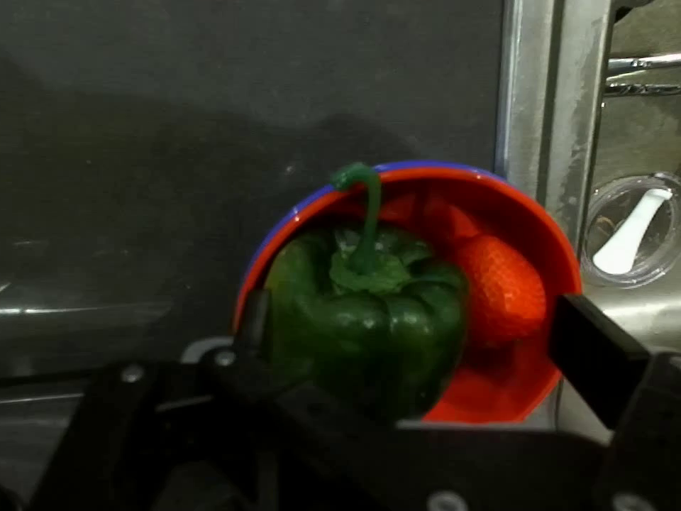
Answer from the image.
Q1. Of the green bell pepper @ (361,319) and the bowl @ (488,397), which is a longer way from the camera? Tell me briefly.
A1. Looks like the bowl.

Q2. Camera distance of pixel (319,411) in cm? Tell me briefly.
A2. Somewhere near 9.0 centimetres.

Q3. How far off is pixel (181,231) from whoever took this picture in cm? Tell me briefly.
A3. About 23.5 centimetres.

Q4. How distant is the orange-red fruit @ (504,290) from pixel (421,446) in cm? Tell me briefly.
A4. It's about 12.9 centimetres.

Q5. What distance is the orange-red fruit @ (504,290) from the camera at in cm? Tell me briefly.
A5. Estimated at 20.1 centimetres.

Q6. I'm trying to tell which is farther from the camera, pixel (128,341) or pixel (374,84). Tell me briefly.
A6. Pixel (128,341) is more distant.

Q7. I need to know: is pixel (252,144) over 55 centimetres from the camera? (Y/N)
A7. N

